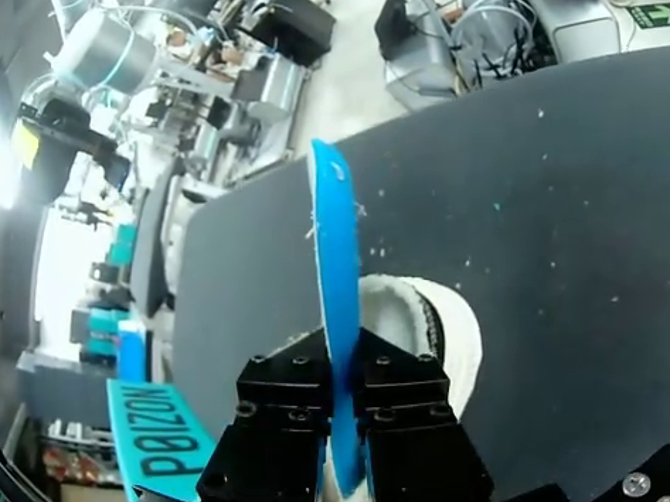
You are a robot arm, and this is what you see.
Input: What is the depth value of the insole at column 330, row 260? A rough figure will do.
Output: 9 cm
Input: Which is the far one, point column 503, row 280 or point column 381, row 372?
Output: point column 503, row 280
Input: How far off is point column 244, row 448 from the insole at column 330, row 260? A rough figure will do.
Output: 6 cm
